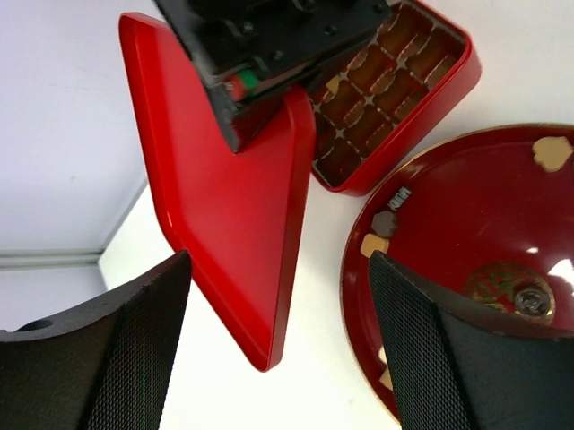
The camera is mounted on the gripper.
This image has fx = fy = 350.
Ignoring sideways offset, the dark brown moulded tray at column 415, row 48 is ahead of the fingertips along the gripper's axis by 27.3 cm.
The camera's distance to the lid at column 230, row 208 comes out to 22.0 cm.
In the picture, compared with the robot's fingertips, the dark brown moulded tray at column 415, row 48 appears higher.
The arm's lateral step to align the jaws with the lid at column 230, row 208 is 3.2 cm left.
